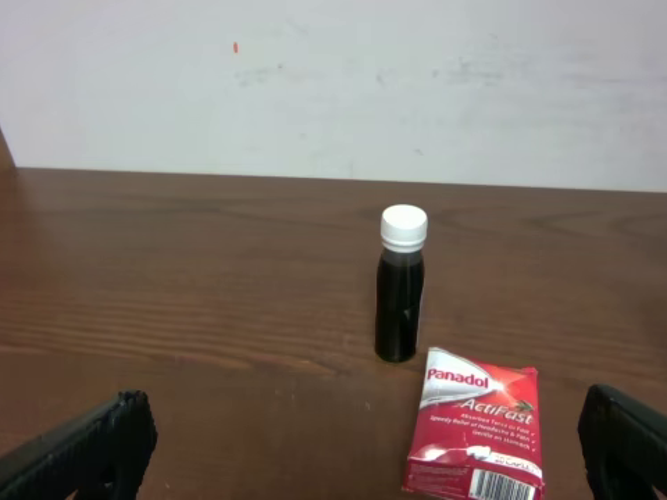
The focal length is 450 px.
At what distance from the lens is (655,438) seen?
0.07 metres

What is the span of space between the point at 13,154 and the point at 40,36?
19.0cm

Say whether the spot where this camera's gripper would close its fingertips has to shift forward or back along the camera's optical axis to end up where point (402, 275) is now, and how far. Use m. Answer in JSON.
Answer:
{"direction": "forward", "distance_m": 0.201}

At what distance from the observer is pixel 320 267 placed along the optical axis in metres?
0.44

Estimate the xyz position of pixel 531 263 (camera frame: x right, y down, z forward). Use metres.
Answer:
(0.199, 0.013, 0.442)

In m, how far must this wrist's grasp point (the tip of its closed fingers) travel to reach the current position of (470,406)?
0.18

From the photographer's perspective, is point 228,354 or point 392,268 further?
point 228,354

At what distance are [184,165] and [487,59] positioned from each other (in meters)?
0.43

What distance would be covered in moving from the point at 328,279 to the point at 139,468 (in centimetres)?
33.4

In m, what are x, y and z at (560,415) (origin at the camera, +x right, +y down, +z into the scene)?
(0.149, 0.109, 0.287)

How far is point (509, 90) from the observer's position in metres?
0.54

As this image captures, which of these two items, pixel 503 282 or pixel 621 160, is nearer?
pixel 503 282

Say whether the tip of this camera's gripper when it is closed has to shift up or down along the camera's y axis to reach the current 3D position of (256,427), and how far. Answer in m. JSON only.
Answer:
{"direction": "down", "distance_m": 0.079}

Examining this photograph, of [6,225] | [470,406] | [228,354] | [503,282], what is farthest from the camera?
[6,225]

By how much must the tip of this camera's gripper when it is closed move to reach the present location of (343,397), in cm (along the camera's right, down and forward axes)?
(0.3, 6.7, 21.2)

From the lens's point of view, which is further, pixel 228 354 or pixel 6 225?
pixel 6 225

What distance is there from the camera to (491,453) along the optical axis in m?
0.23

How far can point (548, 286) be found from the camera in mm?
407

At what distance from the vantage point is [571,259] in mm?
445

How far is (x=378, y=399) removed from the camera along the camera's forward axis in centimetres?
30.5

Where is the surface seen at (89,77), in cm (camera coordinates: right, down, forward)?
(-32.1, -22.8, 60.7)

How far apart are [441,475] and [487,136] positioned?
0.45 meters

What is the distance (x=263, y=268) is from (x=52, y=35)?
0.43 m

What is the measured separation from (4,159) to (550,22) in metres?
0.76

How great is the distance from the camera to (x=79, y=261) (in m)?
0.46

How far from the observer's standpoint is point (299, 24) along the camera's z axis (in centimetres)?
53.6

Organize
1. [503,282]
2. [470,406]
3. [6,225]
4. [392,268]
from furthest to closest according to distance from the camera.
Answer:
1. [6,225]
2. [503,282]
3. [392,268]
4. [470,406]
